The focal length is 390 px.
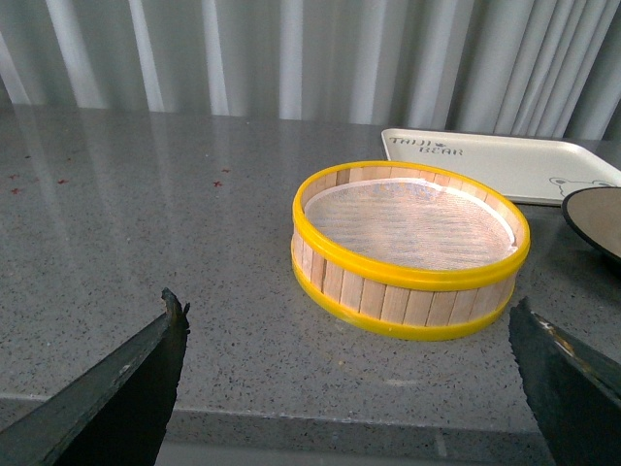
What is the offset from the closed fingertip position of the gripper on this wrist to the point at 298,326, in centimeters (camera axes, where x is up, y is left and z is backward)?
(-5.0, 1.9, -21.7)

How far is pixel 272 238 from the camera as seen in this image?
42.8 centimetres

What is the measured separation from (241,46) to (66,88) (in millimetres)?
396

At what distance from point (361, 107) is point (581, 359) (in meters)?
0.774

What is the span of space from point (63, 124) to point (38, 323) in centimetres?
56.8

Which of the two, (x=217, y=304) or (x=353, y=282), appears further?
(x=217, y=304)

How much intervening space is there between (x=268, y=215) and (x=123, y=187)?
20.6cm

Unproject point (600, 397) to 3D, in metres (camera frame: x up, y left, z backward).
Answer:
(-0.030, -0.054, -0.072)

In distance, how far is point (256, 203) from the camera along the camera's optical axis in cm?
49.4

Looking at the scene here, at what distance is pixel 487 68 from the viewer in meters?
0.730

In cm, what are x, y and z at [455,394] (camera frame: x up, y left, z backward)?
(-11.0, -10.3, -27.1)

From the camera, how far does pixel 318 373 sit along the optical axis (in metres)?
0.281

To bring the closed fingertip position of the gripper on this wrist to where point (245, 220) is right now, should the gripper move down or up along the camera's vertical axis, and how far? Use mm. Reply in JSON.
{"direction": "up", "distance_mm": 43}

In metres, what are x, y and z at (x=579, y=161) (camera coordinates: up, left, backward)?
(0.140, -0.488, -0.695)

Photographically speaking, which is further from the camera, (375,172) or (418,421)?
(375,172)

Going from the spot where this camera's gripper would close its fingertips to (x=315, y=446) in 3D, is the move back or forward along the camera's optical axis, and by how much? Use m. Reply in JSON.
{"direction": "forward", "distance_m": 0.158}

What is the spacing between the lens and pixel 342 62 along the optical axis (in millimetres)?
763

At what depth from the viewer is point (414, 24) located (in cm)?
71.9

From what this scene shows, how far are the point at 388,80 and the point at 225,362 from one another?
25.86 inches

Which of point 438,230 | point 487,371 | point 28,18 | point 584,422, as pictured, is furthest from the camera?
point 28,18

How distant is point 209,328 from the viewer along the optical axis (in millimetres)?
312

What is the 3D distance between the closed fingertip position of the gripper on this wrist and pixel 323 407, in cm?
18.1

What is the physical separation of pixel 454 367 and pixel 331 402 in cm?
10.0

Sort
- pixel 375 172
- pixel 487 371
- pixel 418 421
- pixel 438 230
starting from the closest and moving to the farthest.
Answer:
pixel 418 421
pixel 487 371
pixel 438 230
pixel 375 172

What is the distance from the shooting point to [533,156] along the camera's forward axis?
2.327ft

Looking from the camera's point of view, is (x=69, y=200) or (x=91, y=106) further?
(x=91, y=106)

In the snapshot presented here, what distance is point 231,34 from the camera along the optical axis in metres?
0.722
